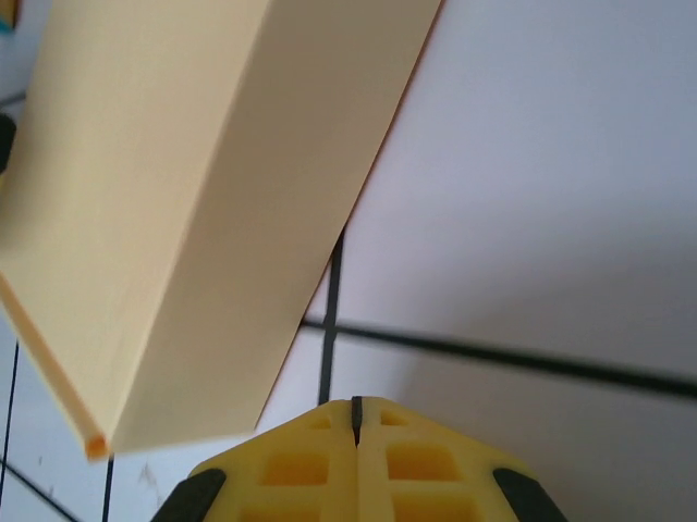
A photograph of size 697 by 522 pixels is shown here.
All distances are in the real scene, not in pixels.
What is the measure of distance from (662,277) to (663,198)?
1.5 centimetres

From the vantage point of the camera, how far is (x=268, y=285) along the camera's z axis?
0.350ft

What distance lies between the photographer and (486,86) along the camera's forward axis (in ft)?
0.319

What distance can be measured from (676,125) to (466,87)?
0.139 ft

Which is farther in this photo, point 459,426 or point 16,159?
point 16,159

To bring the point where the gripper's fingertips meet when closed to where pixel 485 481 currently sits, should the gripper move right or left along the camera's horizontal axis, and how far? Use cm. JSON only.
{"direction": "right", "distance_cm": 1.7}

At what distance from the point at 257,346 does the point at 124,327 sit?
32mm

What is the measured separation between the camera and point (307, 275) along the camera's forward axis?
0.115 m

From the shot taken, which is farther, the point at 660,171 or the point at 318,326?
the point at 318,326

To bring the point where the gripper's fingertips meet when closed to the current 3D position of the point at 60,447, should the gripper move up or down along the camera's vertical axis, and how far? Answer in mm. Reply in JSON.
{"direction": "down", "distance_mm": 48}

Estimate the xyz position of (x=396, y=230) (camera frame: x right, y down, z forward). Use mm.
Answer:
(12, -9, 107)

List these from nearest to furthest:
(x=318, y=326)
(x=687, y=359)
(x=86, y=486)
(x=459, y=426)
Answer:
1. (x=687, y=359)
2. (x=459, y=426)
3. (x=318, y=326)
4. (x=86, y=486)

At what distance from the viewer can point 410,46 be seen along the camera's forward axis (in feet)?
0.337

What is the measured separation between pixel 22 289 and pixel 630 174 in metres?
0.165

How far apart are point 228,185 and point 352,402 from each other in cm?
5.1

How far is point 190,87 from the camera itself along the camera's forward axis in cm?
8.9

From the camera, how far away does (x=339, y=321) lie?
0.377 feet

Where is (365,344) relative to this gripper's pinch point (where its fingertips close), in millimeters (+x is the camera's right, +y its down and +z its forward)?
(2, -14, 17)

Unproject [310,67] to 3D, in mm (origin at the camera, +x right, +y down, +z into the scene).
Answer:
(-8, -40, 87)

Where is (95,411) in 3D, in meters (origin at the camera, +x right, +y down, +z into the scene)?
(-0.060, 0.035, 0.101)

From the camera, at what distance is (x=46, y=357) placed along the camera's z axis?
117 mm

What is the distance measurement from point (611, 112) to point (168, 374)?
10.9 centimetres

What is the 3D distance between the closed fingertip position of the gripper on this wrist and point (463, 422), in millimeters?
23

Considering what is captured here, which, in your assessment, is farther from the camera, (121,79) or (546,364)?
(121,79)

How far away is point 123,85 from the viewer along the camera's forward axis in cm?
10.7

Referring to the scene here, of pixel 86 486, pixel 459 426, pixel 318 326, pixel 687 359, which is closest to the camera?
pixel 687 359

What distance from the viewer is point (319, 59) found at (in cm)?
8.8
